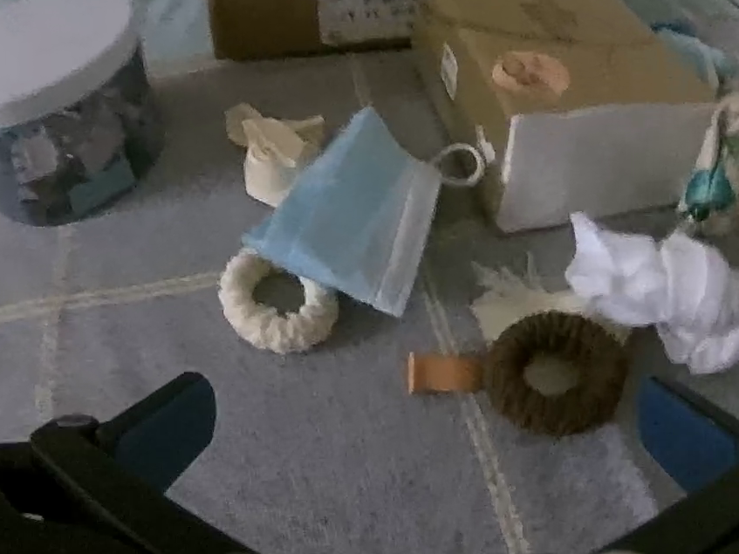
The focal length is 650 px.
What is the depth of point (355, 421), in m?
0.20
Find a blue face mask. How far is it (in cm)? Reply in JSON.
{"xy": [353, 216], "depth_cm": 22.2}
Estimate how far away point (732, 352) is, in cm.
20.0
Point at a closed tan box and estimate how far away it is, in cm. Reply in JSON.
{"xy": [558, 85], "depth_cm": 23.4}
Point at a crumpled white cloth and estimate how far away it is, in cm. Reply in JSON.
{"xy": [676, 290], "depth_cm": 19.4}
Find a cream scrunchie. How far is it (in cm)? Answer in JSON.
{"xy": [279, 299], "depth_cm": 23.4}
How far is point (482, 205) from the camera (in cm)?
26.4
